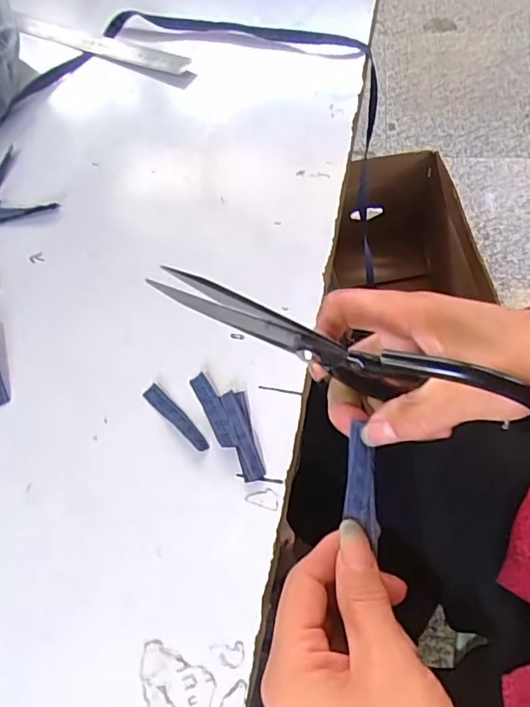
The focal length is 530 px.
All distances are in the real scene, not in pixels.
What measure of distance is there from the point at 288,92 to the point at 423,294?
31.0cm

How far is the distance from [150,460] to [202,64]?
0.396 meters

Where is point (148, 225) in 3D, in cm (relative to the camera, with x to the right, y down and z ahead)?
(-9.1, -10.0, 41.6)

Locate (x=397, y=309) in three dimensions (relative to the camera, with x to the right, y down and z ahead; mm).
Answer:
(65, -22, 258)

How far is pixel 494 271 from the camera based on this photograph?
1260 millimetres

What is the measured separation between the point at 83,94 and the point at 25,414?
318mm

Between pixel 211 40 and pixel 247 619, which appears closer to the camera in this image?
pixel 247 619

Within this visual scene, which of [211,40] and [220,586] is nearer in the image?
[220,586]

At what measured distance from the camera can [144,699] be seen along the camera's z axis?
0.870ft

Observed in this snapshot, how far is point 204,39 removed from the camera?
52.6 cm

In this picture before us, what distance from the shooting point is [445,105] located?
1.551 meters

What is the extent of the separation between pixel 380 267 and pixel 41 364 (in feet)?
3.416

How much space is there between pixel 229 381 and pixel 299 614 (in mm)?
151

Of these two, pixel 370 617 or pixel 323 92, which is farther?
pixel 323 92

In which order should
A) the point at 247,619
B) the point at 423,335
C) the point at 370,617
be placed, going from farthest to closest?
the point at 247,619
the point at 423,335
the point at 370,617

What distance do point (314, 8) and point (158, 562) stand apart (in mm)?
1052

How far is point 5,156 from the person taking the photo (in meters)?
0.461

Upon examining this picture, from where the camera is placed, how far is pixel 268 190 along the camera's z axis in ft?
1.396

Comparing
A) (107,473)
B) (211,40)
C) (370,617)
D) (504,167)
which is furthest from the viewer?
(504,167)

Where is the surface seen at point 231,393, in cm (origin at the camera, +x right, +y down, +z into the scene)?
(-2.1, 2.5, 33.5)

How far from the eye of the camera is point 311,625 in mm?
223

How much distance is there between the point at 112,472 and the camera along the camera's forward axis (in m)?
0.320

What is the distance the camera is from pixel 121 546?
0.978 feet
